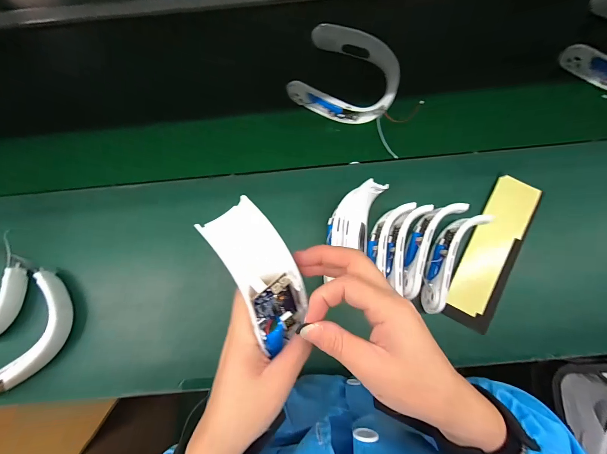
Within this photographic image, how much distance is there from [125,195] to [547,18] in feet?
3.251

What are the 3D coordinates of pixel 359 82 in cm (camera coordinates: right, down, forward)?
(12.0, -31.5, 63.1)

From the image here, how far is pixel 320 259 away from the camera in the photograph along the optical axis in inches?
8.72

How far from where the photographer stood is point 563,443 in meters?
0.219

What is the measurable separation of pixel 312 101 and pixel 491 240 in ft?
1.487

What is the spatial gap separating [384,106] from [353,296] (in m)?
0.501

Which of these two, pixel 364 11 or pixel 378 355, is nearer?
pixel 378 355

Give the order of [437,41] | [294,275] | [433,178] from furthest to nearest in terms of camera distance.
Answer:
[437,41]
[433,178]
[294,275]

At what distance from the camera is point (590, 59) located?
60.5 cm

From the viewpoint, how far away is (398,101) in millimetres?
810

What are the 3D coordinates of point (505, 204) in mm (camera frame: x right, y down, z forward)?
(395, -44, 580)

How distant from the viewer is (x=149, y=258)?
682 millimetres

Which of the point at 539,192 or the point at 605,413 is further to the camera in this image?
the point at 605,413

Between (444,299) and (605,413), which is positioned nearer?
(444,299)

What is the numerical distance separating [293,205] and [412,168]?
16.89 inches

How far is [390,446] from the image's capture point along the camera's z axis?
23.0 cm

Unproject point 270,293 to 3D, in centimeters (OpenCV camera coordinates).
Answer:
(-2.4, 4.8, 20.6)

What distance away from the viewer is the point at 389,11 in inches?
30.08

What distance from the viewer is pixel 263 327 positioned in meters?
0.211

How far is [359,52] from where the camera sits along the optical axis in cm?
61.5

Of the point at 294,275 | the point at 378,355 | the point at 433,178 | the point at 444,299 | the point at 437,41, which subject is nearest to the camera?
the point at 378,355

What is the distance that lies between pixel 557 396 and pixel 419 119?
2.146ft

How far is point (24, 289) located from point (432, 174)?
0.795 m
